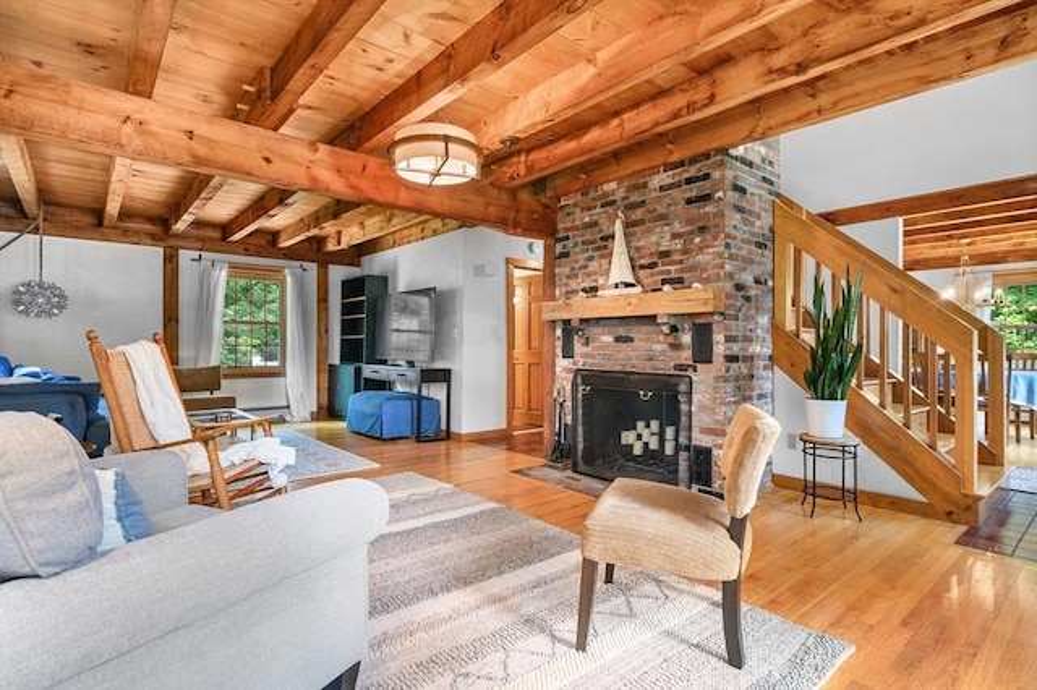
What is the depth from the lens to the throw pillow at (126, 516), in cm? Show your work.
Opposite edges: (111, 468), (115, 549)
True span across the view ≈ 19.8 cm
Apparent span = √((115 - 111)² + (549 - 468)²) = 81 px
Focal length ≈ 530 px
Distance = focal length · true span / apparent span = 530 · 19.8 / 81 = 129.6 cm
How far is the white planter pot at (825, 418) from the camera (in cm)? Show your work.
Opposite edges: (806, 418), (845, 418)
True span across the view ≈ 23.7 cm
Apparent span = 845 - 806 = 39 px
Distance = focal length · true span / apparent span = 530 · 23.7 / 39 = 322.1 cm
